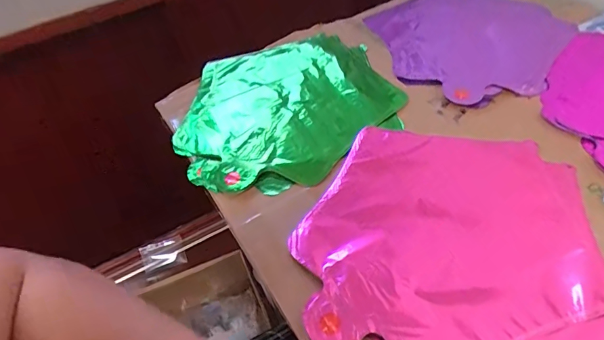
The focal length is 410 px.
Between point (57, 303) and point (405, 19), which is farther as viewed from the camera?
point (405, 19)

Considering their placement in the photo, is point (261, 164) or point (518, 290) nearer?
point (518, 290)

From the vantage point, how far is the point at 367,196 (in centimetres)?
37.9

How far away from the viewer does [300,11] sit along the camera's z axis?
2.985 ft

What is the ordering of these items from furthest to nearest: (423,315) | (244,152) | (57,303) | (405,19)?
(405,19) → (244,152) → (423,315) → (57,303)

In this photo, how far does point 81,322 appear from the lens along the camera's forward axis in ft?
0.849

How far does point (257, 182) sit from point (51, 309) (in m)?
0.201

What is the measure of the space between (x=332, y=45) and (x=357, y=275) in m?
0.347

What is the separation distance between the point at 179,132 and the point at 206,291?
1.779 ft

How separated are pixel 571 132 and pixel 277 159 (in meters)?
0.298

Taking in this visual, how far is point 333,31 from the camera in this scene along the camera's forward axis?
0.584 metres

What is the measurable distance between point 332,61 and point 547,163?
27.7 centimetres

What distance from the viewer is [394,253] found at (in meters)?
0.337

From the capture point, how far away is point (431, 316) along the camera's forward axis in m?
0.302

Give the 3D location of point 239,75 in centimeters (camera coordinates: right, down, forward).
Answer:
(-8.2, -12.3, 54.0)

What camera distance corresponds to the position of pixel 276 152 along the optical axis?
42.9 cm

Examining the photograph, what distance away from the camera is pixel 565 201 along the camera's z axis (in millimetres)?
360

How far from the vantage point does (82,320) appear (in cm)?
25.9

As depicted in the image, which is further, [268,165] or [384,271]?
[268,165]

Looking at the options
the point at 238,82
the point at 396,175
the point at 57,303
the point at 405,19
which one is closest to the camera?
the point at 57,303

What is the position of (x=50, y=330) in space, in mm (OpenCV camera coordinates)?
(-154, 99, 254)

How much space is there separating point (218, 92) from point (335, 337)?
337 mm

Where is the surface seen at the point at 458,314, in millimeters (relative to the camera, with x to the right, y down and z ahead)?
(114, 105, 301)
